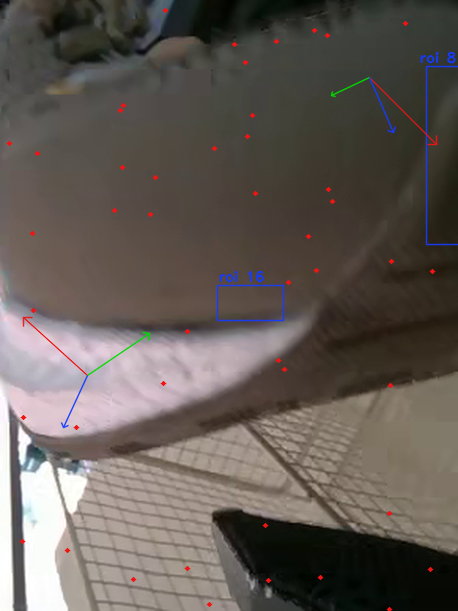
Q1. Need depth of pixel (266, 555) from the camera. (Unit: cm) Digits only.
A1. 7.8

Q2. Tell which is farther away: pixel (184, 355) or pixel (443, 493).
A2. pixel (443, 493)

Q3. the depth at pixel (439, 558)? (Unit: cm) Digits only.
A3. 7.8

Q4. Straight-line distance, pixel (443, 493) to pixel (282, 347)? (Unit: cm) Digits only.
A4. 36.2

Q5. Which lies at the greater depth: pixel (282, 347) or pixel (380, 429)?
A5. pixel (380, 429)

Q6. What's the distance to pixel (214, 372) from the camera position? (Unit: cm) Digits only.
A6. 7.1

